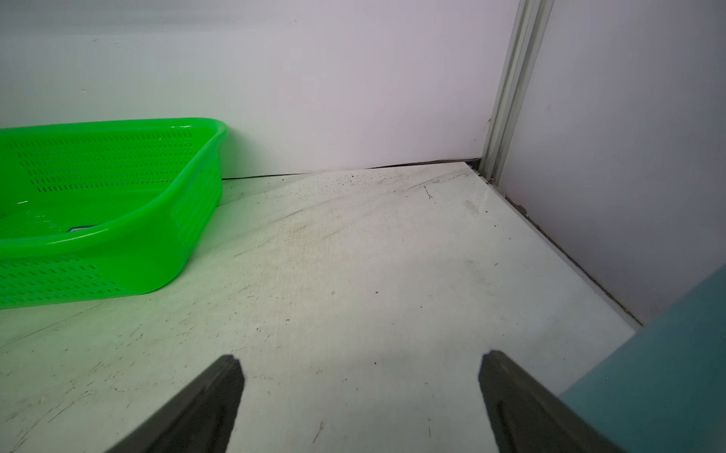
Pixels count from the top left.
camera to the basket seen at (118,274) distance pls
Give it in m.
0.234
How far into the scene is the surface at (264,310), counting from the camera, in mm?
242
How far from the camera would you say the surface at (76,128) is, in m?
0.366
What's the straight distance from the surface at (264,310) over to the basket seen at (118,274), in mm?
137
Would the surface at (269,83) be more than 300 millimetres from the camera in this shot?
Yes.
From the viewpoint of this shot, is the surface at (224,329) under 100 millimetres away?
No.
